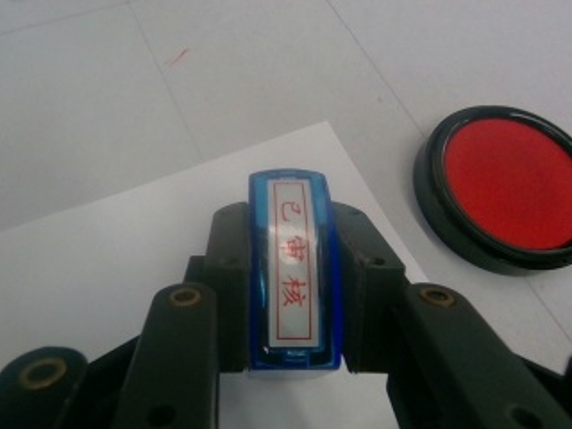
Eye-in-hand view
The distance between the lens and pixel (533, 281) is 15 cm.
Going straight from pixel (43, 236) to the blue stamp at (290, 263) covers 10 cm.
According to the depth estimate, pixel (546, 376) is 6 cm from the camera.
